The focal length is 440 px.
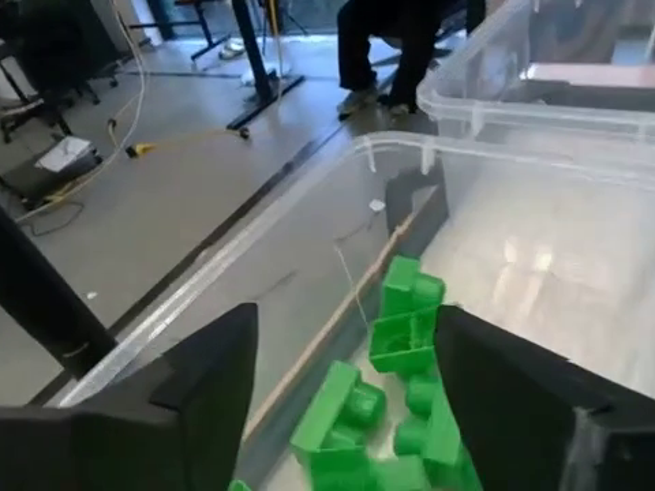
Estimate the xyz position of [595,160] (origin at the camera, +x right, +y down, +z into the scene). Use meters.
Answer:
(0.126, -0.040, 0.219)

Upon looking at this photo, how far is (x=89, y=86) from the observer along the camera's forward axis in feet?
12.323

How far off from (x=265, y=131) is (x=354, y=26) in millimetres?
740

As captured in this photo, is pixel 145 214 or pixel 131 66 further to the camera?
pixel 131 66

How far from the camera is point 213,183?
2.264 metres

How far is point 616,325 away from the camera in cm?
32.0

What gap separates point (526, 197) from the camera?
0.246 metres

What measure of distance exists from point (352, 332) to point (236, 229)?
1.666m

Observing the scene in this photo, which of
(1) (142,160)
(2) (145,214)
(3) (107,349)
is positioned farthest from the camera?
(1) (142,160)

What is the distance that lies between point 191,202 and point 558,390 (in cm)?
223.5

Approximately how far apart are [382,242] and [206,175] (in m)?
2.175

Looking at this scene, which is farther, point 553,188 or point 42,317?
point 42,317

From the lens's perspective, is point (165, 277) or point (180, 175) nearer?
point (165, 277)

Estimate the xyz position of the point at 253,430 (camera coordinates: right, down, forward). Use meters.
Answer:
(-0.048, 0.119, 0.279)

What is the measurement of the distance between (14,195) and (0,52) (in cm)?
123.4

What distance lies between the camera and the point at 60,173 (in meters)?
2.551

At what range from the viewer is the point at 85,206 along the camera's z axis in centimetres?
236.2

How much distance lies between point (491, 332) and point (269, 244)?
16.6 centimetres

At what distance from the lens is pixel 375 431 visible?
284mm

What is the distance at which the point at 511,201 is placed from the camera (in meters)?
0.254

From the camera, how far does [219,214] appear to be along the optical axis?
2.049 metres

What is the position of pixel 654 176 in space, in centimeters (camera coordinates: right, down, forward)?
(14.3, -3.0, 20.4)

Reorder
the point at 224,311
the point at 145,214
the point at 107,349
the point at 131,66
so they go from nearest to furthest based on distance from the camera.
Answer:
the point at 224,311 < the point at 107,349 < the point at 145,214 < the point at 131,66
